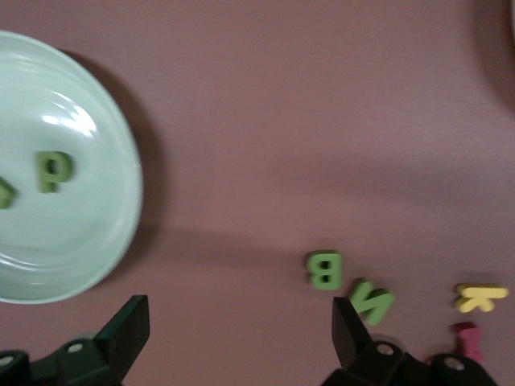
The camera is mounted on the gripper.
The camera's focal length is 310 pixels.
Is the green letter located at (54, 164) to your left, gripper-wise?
Yes.
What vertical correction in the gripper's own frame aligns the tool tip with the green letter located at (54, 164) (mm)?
80 mm up.
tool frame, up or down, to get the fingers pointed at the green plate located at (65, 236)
Up.
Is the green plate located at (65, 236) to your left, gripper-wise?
Yes.
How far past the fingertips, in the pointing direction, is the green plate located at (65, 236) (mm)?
92 mm.
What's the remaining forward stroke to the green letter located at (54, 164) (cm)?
8.5 cm.
